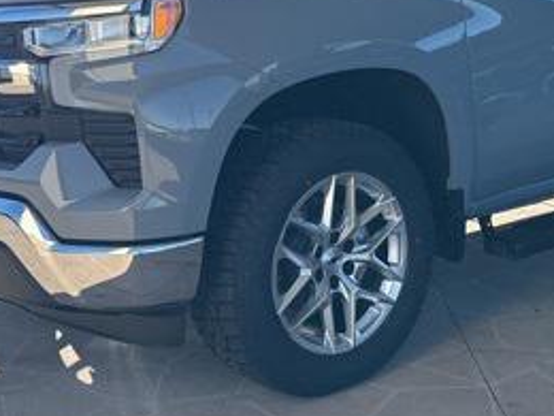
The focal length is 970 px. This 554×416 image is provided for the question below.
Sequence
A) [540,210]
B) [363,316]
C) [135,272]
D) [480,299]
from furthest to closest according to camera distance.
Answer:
[540,210] → [480,299] → [363,316] → [135,272]

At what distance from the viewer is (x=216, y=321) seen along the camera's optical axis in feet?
10.2

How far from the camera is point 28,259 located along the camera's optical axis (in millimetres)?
2896

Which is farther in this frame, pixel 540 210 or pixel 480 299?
pixel 540 210

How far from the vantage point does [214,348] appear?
3219 mm

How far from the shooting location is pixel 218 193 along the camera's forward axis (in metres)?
3.05

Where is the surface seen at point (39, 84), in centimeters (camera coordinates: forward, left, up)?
(282, 68, 36)

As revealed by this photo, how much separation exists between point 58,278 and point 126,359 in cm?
102

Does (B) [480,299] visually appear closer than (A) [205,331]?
No

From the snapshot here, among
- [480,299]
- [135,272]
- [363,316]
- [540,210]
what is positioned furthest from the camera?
[540,210]

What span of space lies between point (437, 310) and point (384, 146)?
1.16 m

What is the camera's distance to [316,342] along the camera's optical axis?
3.33m

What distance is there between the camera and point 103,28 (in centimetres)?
275

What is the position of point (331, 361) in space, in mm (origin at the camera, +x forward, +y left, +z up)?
(3354, -190, -529)

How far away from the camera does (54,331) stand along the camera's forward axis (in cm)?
413

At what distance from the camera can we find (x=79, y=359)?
3834 millimetres

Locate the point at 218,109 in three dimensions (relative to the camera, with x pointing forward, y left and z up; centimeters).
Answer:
(283, 17, 29)

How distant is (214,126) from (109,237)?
0.44 metres

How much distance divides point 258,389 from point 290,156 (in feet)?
3.00

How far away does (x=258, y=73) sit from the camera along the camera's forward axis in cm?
289

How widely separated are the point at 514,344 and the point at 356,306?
773mm

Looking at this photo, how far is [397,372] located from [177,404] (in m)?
0.82
